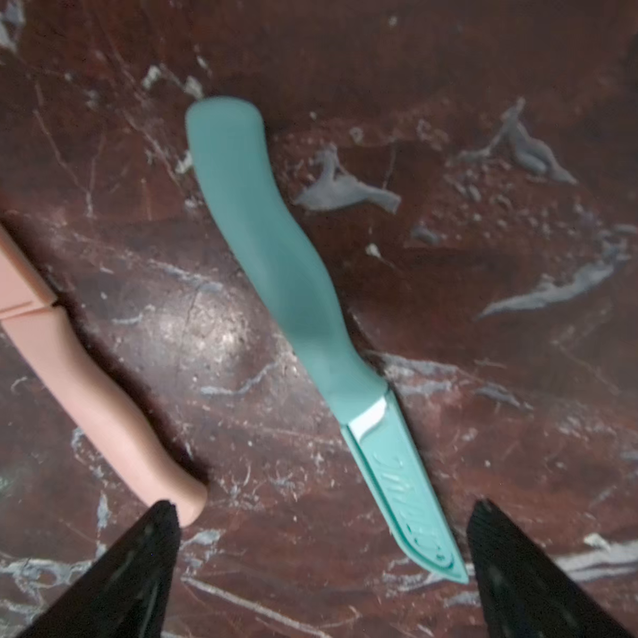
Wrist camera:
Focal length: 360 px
Centering the claw on the pink knife at pixel (29, 309) means moving it 3.4 inches to the left and 1.7 inches up.
The lateral offset of the teal knife at pixel (293, 287) from the gripper fingertips is 0.3 inches to the left.
Looking through the camera, the teal knife at pixel (293, 287) is about 3.7 inches away.
